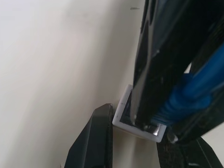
(1) What distance is the spot at pixel (x=52, y=143) from the camera at?
A) 8.1 in
B) 3.7 in
Solution: B
(2) depth of the spot at pixel (x=65, y=3)
A) 10.3 in
B) 5.2 in
C) 20.3 in
Solution: B
(3) How far does the spot at pixel (x=95, y=113) lie from the point of view of this shot?
A) 3.2 in
B) 6.6 in
Solution: A
(4) Range to the spot at pixel (x=147, y=158)?
A) 3.6 in
B) 13.2 in
C) 8.5 in
D) 5.5 in
Solution: A
(5) Of the spot at pixel (x=93, y=123) and the spot at pixel (x=48, y=91), which lies nearer to the camera?
A) the spot at pixel (x=93, y=123)
B) the spot at pixel (x=48, y=91)
Solution: A
(6) In this picture, how far from the camera is the spot at pixel (x=129, y=8)?
A) 3.8 in
B) 5.3 in
Solution: B
(7) Estimate, in the real 3D scene, the distance from the spot at pixel (x=52, y=143) to the spot at pixel (x=147, y=158).
A) 2.0 in
B) 4.0 in
Solution: A
(8) how far the spot at pixel (x=48, y=91) from the spot at pixel (x=65, y=3)
A) 9.4 in
B) 5.0 in
C) 2.6 in
Solution: C
